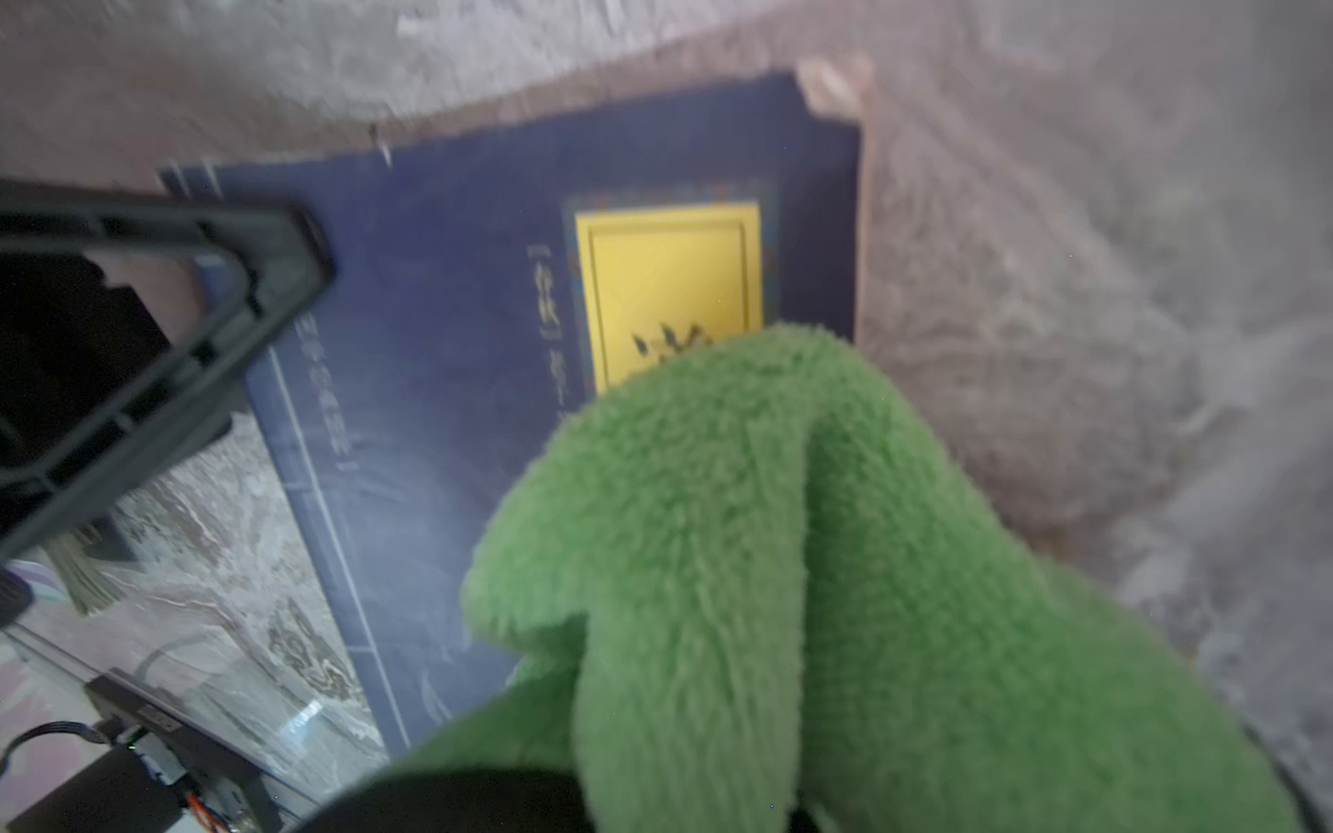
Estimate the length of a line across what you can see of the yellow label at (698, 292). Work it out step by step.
Physical size ≈ 3.2 cm
Endpoints: (586, 304), (760, 286)
Size in the image = √((760 − 586)² + (304 − 286)²) = 175 px
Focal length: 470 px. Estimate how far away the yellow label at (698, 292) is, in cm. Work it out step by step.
Distance from the camera = focal length × physical size / size in the image = 470 × 3.2 / 175 = 8.6 cm
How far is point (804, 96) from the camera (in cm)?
6.9
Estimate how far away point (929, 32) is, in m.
0.062
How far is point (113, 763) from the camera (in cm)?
29.9
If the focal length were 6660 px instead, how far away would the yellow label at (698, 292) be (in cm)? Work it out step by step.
Distance from the camera = focal length × physical size / size in the image = 6660 × 3.2 / 175 = 121.8 cm
